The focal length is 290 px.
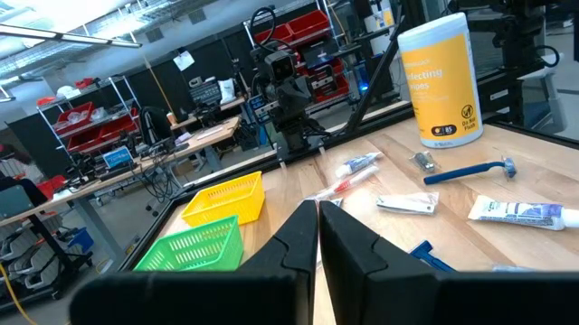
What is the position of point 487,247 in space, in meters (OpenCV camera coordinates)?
(0.202, 0.086, 0.300)

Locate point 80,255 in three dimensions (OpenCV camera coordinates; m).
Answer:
(-2.089, 0.898, 2.858)

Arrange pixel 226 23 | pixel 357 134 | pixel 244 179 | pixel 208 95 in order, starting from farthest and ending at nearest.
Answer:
pixel 226 23, pixel 208 95, pixel 357 134, pixel 244 179

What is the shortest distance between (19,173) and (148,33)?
3.00 m

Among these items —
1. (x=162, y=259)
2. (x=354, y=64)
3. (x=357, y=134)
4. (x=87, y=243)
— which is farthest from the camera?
(x=354, y=64)

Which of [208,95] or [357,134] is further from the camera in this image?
[208,95]

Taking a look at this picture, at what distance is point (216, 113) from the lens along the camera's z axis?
3.88m

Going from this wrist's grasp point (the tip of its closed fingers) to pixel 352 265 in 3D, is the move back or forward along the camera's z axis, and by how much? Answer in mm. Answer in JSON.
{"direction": "back", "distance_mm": 44}

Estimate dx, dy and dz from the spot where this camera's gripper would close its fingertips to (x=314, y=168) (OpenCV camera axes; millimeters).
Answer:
(41, -12, 563)

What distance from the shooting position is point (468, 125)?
50.3cm

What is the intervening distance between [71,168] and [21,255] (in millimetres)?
839

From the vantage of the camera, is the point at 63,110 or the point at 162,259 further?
the point at 63,110

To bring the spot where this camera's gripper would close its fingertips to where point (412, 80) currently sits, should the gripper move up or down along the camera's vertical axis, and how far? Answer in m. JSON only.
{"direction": "up", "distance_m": 0.168}

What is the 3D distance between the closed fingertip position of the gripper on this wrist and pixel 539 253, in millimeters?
284

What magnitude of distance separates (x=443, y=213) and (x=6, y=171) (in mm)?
3168

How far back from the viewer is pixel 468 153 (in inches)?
19.06

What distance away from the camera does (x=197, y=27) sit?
4.59 meters

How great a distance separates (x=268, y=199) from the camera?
609 mm

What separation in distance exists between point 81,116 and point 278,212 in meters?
5.13

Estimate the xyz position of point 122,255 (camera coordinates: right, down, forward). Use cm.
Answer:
(-161.8, 87.0, 277.6)

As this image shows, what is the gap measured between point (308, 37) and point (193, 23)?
194.6 centimetres

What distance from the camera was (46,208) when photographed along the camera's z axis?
2148 mm

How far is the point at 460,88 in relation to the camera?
18.81 inches

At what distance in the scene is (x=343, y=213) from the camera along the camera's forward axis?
0.09 meters

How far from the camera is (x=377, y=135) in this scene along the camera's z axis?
2.334 feet

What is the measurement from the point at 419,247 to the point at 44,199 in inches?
112.52
